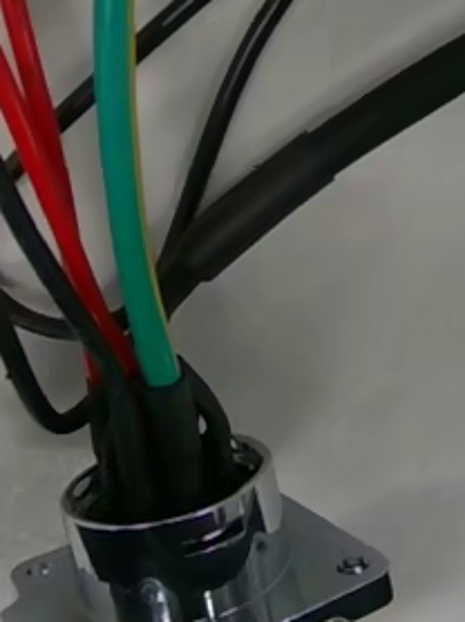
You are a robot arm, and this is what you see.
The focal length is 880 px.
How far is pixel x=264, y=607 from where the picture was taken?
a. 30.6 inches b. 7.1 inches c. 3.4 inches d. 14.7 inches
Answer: c
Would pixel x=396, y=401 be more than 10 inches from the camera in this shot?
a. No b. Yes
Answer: a
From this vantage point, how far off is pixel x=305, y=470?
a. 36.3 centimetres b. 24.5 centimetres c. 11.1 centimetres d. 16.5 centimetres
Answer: c
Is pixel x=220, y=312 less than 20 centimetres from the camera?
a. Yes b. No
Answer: a
